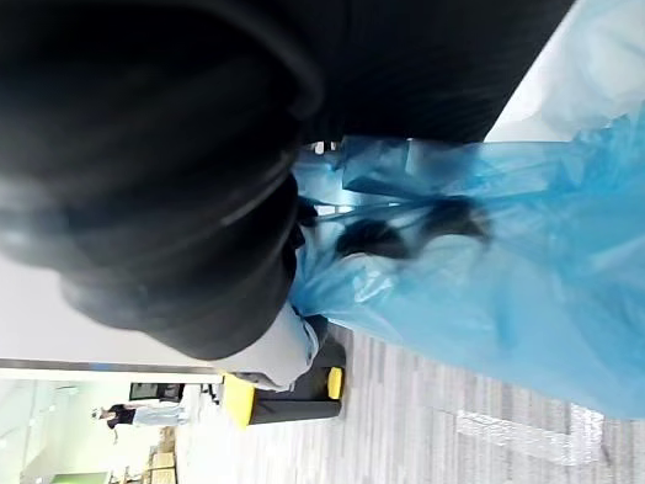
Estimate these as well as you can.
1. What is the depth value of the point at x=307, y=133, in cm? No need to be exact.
about 9 cm
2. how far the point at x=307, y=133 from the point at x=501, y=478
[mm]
about 986 mm
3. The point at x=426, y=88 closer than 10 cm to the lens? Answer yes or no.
yes
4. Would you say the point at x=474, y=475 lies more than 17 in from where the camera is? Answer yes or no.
yes
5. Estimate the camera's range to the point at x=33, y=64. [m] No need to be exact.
about 0.04 m
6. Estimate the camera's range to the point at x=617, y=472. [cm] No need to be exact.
about 64 cm
